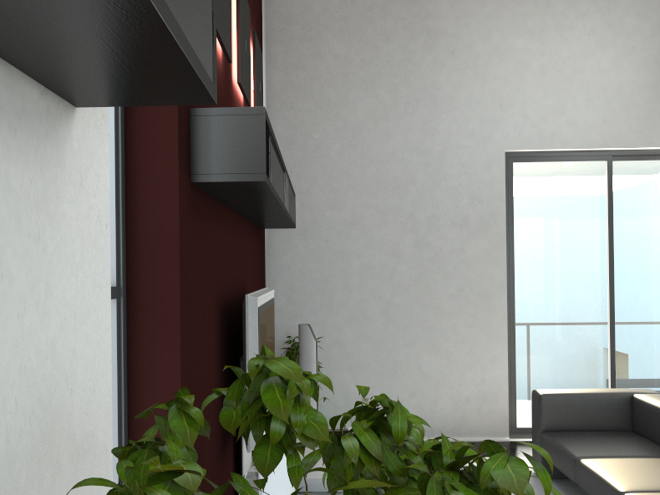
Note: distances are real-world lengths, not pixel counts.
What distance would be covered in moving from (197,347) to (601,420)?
3735 millimetres

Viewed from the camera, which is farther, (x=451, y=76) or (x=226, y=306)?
(x=451, y=76)

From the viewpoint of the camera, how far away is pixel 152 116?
8.94 ft

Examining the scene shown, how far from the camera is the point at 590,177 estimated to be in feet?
23.4

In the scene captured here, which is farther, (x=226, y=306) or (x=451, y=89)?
(x=451, y=89)

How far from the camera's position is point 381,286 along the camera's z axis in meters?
6.97

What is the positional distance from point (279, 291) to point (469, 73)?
8.86 ft

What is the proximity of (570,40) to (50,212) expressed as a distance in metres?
6.55

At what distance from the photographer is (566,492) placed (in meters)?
5.34

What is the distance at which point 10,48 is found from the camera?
3.77 ft

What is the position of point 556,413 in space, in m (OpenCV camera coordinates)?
(1.70, 1.25, 5.63)

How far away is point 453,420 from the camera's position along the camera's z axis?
6943mm

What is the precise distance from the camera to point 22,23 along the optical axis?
3.39 ft

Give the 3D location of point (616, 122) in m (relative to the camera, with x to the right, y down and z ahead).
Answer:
(2.65, -1.15, 7.04)

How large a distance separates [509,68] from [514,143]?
2.28ft

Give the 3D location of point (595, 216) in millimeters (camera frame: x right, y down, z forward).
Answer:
(2489, -284, 7115)

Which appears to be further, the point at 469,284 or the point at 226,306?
the point at 469,284

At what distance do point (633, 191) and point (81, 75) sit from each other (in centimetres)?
670

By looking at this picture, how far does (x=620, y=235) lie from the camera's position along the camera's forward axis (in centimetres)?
714

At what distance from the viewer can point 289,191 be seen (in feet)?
17.6

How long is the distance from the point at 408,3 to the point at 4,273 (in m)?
6.42
